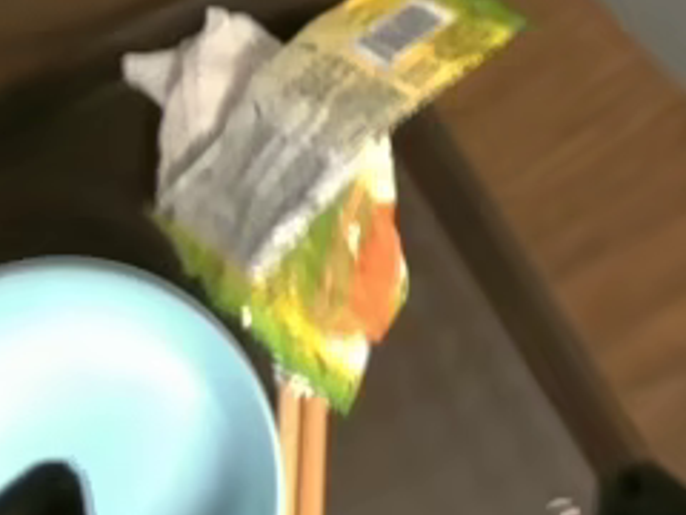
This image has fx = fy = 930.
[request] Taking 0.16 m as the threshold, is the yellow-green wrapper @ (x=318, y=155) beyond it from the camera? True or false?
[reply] true
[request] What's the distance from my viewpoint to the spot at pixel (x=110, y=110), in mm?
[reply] 318 mm, roughly.
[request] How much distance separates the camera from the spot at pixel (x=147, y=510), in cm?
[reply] The camera is 28.3 cm from the spot at pixel (x=147, y=510).
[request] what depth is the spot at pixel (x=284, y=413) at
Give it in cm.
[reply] It's roughly 29.8 cm from the lens.
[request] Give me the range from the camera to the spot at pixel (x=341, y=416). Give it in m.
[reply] The camera is 0.300 m from the spot at pixel (x=341, y=416).
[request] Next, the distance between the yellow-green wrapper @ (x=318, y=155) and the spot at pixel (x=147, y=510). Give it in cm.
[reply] They're about 11.7 cm apart.
